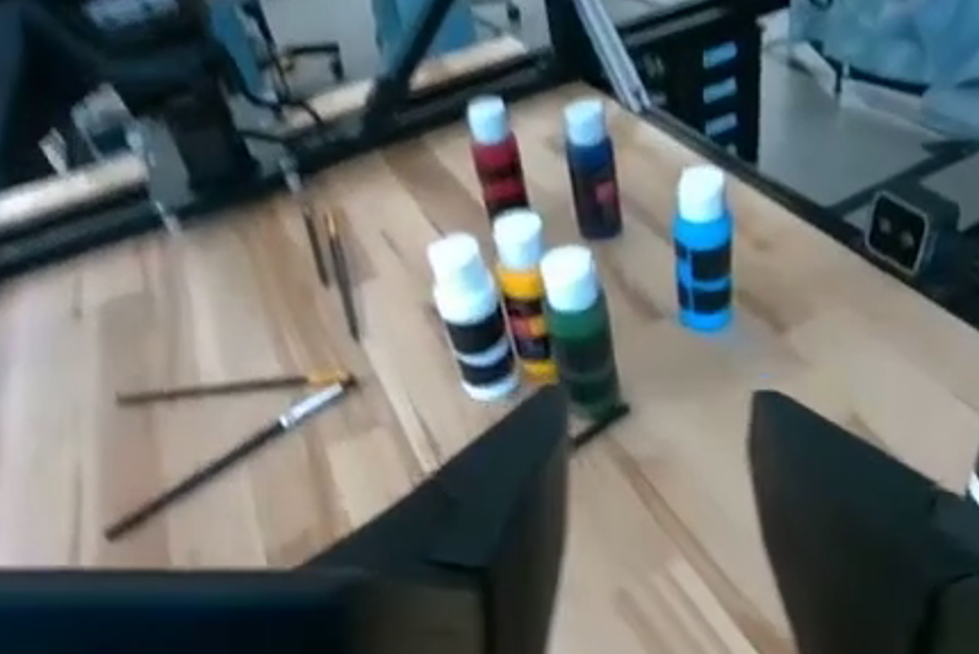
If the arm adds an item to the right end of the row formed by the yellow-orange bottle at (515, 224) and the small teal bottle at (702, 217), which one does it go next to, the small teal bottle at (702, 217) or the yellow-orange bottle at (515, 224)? The small teal bottle
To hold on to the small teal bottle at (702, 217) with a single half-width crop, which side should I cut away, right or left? Left
